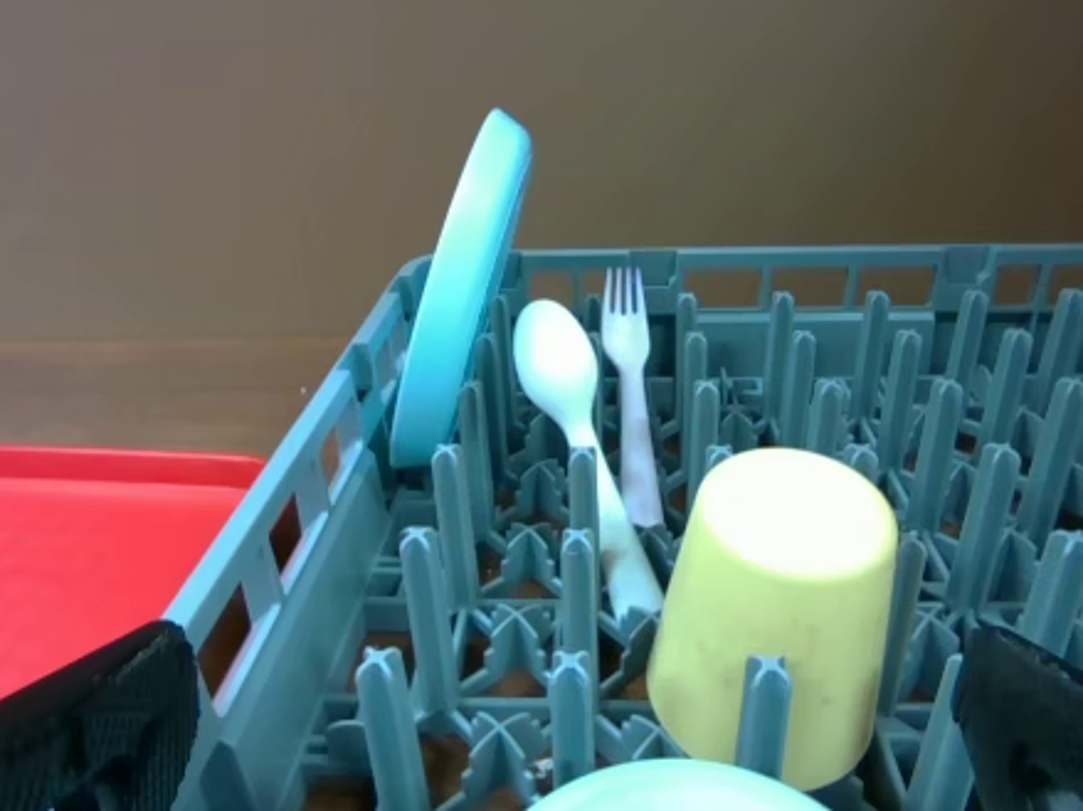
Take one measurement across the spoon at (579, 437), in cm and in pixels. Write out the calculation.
True size ~ 13.4 cm
Opposite edges: (534, 300), (636, 607)
Size in the image = sqrt((636 - 534)**2 + (607 - 300)**2) = 324 px
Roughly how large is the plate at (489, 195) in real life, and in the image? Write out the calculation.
True size ~ 15.7 cm
Opposite edges: (401, 468), (513, 121)
Size in the image = sqrt((513 - 401)**2 + (468 - 121)**2) = 365 px
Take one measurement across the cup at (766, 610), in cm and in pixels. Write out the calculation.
True size ~ 6.3 cm
Opposite edges: (668, 586), (884, 640)
Size in the image = sqrt((884 - 668)**2 + (640 - 586)**2) = 223 px
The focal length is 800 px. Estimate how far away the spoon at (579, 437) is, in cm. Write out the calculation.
Distance from the camera = focal length * true size / size in the image = 800 * 13.4 / 324 = 33.1 cm
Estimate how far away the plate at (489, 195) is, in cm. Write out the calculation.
Distance from the camera = focal length * true size / size in the image = 800 * 15.7 / 365 = 34.4 cm
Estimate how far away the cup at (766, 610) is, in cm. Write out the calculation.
Distance from the camera = focal length * true size / size in the image = 800 * 6.3 / 223 = 22.6 cm
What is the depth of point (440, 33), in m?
0.538
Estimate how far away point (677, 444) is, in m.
0.456
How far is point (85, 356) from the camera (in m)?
0.613
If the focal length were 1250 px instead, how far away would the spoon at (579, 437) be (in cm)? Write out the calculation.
Distance from the camera = focal length * true size / size in the image = 1250 * 13.4 / 324 = 51.7 cm
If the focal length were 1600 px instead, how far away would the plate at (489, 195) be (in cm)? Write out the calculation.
Distance from the camera = focal length * true size / size in the image = 1600 * 15.7 / 365 = 68.8 cm
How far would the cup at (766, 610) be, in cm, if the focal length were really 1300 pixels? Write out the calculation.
Distance from the camera = focal length * true size / size in the image = 1300 * 6.3 / 223 = 36.7 cm
